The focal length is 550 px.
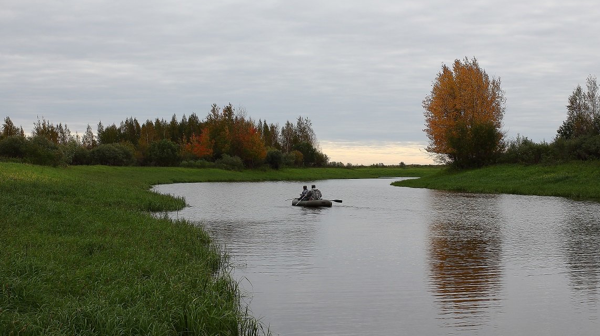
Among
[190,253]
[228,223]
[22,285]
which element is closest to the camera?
[22,285]

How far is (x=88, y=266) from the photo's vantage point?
1081cm

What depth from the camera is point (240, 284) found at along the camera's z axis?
1251 centimetres

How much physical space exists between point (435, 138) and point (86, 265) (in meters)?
54.7

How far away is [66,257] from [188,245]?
14.4 feet

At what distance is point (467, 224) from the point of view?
24708mm

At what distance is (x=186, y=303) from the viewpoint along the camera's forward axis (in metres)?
9.08

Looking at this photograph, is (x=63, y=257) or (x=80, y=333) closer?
(x=80, y=333)

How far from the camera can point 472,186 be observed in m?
49.3

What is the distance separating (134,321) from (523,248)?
1373 centimetres

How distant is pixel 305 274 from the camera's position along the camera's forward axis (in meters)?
13.7

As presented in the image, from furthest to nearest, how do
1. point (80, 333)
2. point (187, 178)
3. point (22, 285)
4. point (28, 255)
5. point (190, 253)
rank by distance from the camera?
point (187, 178), point (190, 253), point (28, 255), point (22, 285), point (80, 333)

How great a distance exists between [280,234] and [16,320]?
14.2 meters

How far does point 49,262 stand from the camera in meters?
10.7

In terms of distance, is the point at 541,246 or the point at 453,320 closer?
the point at 453,320

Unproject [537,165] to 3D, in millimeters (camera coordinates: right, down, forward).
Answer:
(22070, -268, 51504)

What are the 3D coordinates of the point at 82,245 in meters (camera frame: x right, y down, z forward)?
(-5.17, 1.85, 13.11)

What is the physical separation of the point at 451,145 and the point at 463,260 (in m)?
44.8

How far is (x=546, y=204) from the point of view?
33.3 meters

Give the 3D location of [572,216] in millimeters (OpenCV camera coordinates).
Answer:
(13100, 2317, 26601)

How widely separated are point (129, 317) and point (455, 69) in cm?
5876

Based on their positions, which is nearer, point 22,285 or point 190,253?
point 22,285

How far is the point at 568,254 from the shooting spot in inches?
641
